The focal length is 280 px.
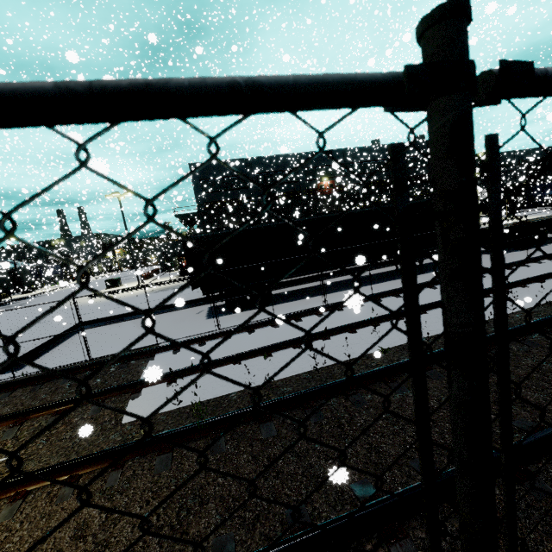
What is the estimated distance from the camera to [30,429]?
5.27m

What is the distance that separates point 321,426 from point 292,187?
4219cm

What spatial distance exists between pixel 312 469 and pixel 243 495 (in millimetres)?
849

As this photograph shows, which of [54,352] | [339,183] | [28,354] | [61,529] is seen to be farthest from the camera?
[339,183]

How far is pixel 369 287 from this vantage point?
14.1 m

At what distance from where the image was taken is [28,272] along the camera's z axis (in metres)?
41.5

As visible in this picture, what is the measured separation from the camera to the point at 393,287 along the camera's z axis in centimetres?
1313

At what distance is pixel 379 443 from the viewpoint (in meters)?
3.56

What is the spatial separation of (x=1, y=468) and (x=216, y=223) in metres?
34.6

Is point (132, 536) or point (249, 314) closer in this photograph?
point (132, 536)

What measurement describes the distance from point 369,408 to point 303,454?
4.32 feet

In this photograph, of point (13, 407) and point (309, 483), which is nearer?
point (309, 483)

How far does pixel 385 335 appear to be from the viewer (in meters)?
0.44

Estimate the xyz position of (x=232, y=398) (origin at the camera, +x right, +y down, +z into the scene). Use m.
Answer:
(-0.83, 2.34, 5.25)

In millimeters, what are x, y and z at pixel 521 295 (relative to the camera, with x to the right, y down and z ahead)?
(7189, 569, 8086)

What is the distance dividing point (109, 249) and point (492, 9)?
7.52m

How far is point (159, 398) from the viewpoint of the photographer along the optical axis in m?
5.62

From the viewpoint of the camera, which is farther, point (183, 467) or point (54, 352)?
point (54, 352)

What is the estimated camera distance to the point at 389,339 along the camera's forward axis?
22.0 ft

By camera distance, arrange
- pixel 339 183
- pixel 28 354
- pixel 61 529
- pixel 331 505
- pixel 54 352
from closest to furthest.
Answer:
pixel 331 505 < pixel 61 529 < pixel 28 354 < pixel 54 352 < pixel 339 183

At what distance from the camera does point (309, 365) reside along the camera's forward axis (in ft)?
20.1

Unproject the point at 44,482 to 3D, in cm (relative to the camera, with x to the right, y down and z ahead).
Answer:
(-315, 281, 375)

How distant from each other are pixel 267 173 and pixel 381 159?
1976 centimetres
